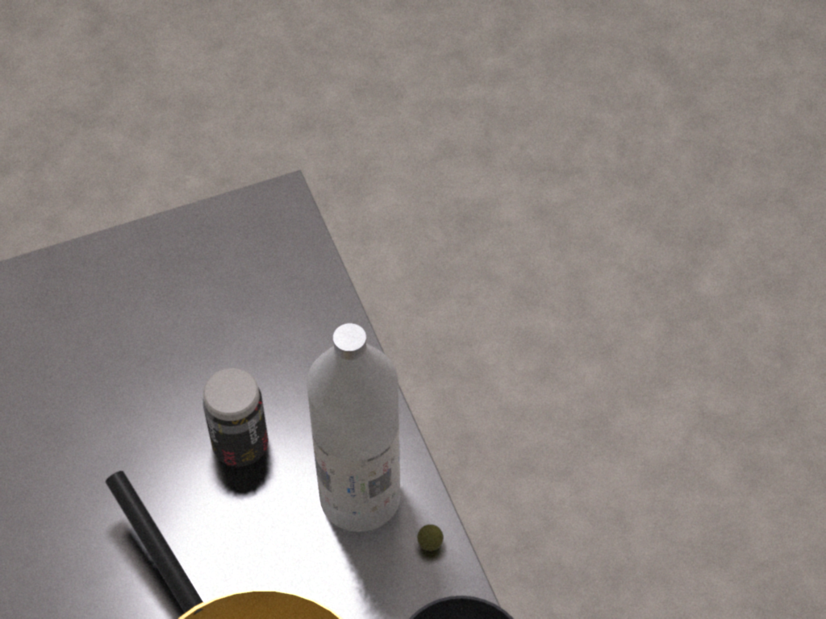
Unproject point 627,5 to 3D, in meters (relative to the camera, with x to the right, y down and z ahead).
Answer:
(0.411, -0.582, 3.108)

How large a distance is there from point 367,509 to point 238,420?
0.537ft

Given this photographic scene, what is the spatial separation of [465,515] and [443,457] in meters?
0.107

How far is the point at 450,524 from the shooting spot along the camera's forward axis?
1.733 m

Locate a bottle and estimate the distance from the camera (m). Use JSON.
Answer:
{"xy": [355, 431], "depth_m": 1.552}

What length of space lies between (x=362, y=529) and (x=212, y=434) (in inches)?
7.43

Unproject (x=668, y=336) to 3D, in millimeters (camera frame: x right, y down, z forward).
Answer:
(421, 45, 2681)

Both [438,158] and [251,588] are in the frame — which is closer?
[251,588]

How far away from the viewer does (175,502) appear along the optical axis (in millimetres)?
1749

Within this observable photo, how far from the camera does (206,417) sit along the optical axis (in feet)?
5.609

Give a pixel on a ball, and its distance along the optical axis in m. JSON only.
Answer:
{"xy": [430, 537], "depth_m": 1.695}

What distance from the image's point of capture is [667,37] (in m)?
3.060

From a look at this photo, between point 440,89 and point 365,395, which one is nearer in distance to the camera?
point 365,395

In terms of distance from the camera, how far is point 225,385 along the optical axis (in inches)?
66.89

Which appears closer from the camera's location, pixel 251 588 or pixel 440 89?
pixel 251 588

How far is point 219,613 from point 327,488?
0.167 metres

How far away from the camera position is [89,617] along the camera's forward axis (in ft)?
5.493

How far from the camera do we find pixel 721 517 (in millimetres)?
2494

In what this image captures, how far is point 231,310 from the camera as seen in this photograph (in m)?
1.889
